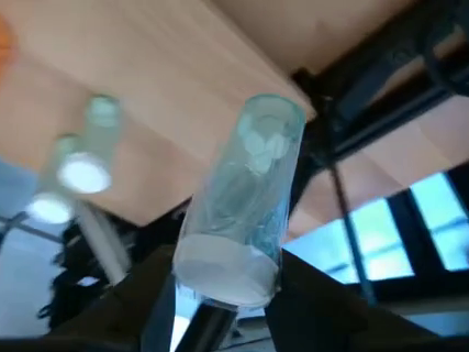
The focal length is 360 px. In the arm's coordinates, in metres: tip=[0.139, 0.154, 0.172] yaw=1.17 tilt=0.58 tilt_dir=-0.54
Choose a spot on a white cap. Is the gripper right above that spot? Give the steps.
White cap: at (222, 267)
Spot straight below the gripper: (235, 22)
Offset right in the picture ~ -0.002 m
Offset up in the picture ~ 0.020 m, ignoring height (the point only appears below the landing spot because of the viewpoint)
Picture right, in the arm's axes = (cos(yaw), sin(yaw)) = (cos(1.17), sin(1.17)) = (0.390, 0.921)
Picture up, in the arm's axes = (-sin(yaw), cos(yaw)) = (-0.921, 0.390)
Move = offset right * picture right + offset up * picture up = -0.002 * (0.390, 0.921) + 0.020 * (-0.921, 0.390) = (-0.019, 0.006) m
Target = tip + move = (0.139, 0.154) + (-0.019, 0.006) = (0.120, 0.160) m
Distance to move = sqrt((-0.019)**2 + 0.006**2) = 0.01992 m
Lined up (within 0.02 m)? 0.01992 < 0.02, so yes
